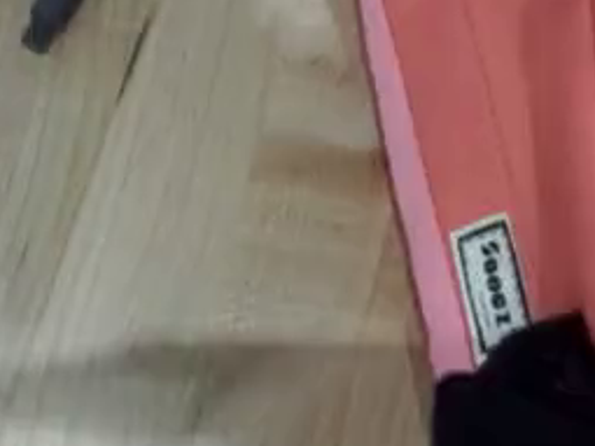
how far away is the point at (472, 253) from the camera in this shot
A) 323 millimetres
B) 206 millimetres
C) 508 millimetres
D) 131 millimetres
B
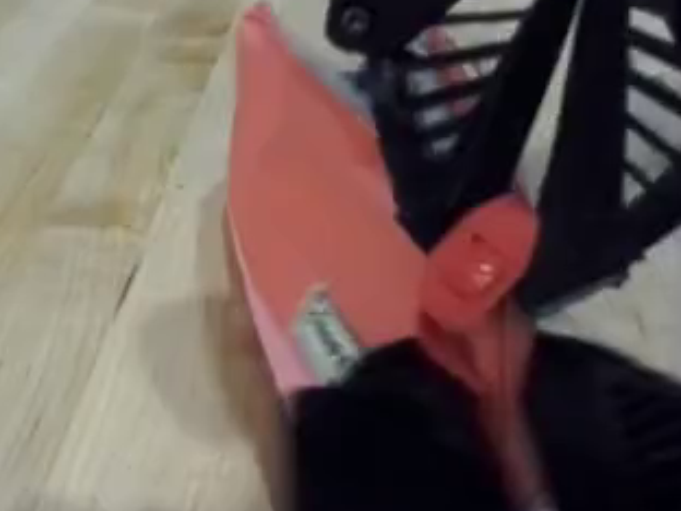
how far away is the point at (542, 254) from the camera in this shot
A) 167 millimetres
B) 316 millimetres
A
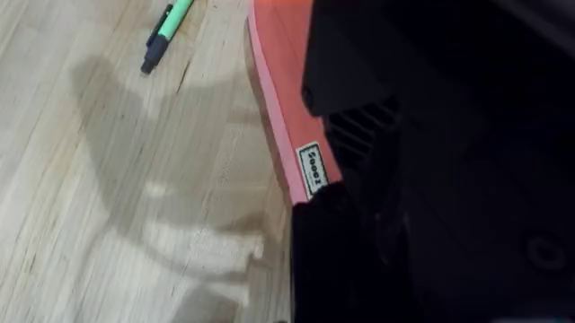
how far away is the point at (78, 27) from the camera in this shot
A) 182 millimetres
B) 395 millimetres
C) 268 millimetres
C
